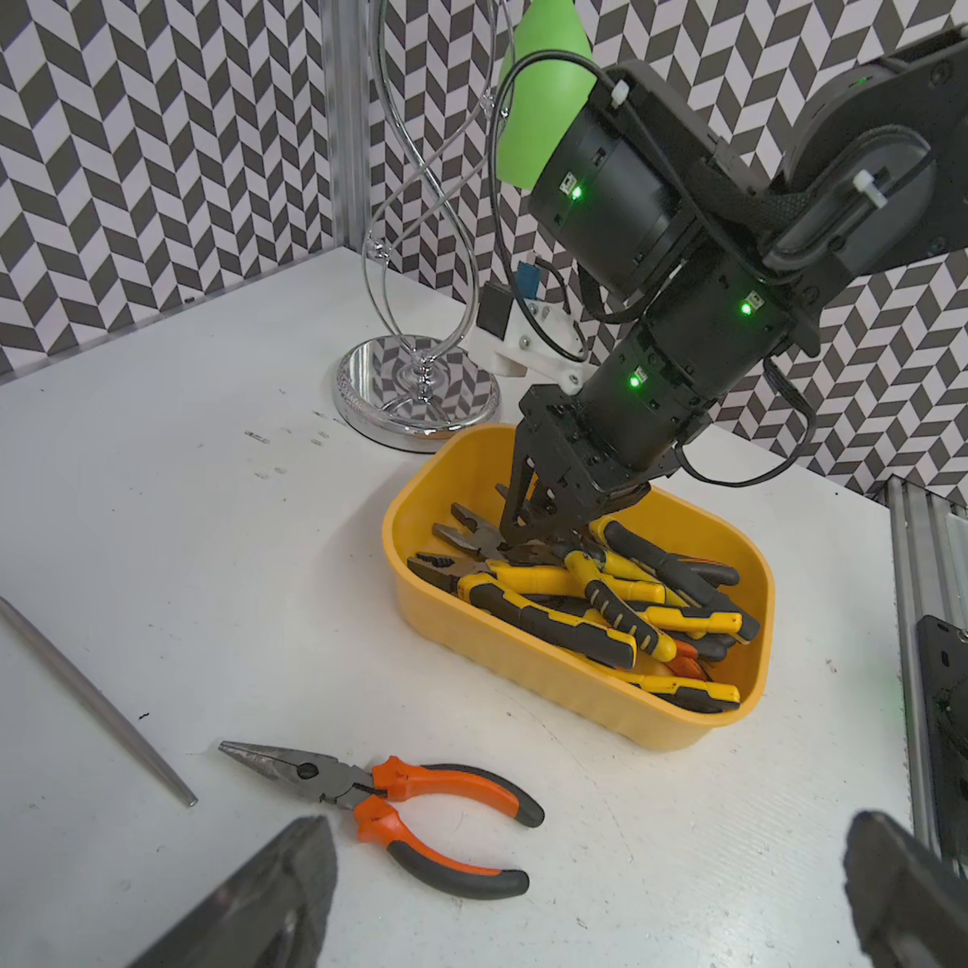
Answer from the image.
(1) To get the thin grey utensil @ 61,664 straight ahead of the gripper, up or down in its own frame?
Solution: For pointing at the thin grey utensil @ 61,664, the required vertical shift in gripper coordinates is down.
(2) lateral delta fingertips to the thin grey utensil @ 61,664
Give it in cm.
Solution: That's 27 cm to the left.
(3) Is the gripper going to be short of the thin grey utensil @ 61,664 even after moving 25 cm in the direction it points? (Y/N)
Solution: N
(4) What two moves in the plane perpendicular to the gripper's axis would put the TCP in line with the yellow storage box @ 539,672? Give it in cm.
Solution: Move the gripper 1 cm to the left and 12 cm down.
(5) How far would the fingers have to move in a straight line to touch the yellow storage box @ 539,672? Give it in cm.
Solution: About 22 cm straight-line.
